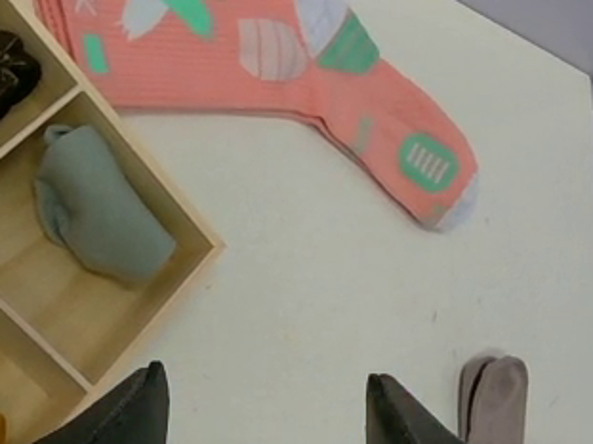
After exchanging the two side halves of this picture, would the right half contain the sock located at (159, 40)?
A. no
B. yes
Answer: B
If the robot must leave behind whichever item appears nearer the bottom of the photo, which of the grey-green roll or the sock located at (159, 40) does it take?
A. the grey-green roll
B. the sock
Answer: B
